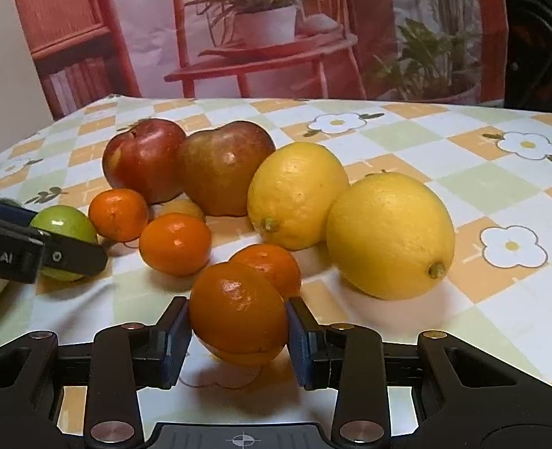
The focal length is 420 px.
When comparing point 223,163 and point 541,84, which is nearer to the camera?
point 223,163

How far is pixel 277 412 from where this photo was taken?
15.5cm

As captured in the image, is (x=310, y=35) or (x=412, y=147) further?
(x=310, y=35)

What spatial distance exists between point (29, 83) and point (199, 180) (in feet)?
3.522

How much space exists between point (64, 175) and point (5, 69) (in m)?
0.894

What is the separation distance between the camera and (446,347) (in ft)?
0.283

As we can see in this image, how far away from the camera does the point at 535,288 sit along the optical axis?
180 millimetres

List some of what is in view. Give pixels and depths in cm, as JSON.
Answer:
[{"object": "mandarin", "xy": [239, 313], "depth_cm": 12.8}]

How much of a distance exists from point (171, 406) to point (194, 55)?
846 millimetres

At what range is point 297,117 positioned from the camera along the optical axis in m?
0.426

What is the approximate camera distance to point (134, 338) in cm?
9.7

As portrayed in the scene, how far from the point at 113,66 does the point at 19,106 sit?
460 millimetres

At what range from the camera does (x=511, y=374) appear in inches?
2.80

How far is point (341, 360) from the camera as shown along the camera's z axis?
0.097 meters

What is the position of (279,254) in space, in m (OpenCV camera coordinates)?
(0.002, 0.014, 0.197)

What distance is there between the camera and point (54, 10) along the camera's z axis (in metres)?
0.717

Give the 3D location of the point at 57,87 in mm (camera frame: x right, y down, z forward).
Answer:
(-473, -299, 802)

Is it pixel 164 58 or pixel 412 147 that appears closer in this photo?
pixel 412 147
